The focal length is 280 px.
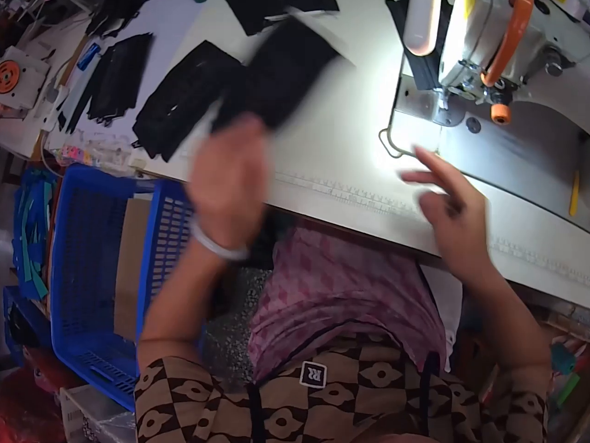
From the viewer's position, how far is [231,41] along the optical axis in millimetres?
392

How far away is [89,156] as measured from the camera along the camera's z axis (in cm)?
48.3

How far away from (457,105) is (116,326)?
1.161m

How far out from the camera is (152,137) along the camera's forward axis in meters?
0.394

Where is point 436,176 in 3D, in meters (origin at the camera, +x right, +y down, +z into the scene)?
(0.138, -0.044, 0.249)

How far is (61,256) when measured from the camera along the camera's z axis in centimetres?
62.7

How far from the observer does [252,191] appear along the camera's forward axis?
0.251 meters

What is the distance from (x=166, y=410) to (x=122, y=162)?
43.6 centimetres

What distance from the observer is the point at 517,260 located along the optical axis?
29.3 cm

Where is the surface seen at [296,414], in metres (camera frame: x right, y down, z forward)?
(0.002, 0.174, 0.214)

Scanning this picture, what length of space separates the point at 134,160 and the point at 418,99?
1.467 feet

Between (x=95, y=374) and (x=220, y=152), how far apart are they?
2.804 ft

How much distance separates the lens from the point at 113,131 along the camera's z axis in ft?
1.520

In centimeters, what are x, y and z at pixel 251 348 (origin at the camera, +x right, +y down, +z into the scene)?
(-8.7, 25.6, 52.9)

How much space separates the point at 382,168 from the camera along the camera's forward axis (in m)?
0.342

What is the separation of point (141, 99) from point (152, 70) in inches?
2.75

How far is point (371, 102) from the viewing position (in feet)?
1.126
